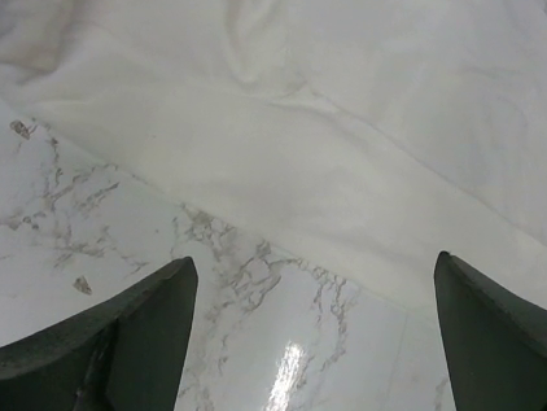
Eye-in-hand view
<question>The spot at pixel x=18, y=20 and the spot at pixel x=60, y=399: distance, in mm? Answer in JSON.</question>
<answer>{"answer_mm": 246}</answer>
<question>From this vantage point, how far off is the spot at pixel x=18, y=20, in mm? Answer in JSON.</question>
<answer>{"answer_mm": 265}</answer>
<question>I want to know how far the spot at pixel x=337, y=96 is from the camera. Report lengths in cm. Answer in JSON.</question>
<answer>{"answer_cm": 36.8}</answer>
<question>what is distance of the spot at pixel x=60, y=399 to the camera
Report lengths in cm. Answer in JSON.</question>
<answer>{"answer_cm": 7.4}</answer>
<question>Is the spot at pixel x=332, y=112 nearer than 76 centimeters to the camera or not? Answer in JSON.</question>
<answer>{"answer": true}</answer>
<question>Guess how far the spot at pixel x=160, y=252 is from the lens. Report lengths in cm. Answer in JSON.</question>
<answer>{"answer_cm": 29.6}</answer>
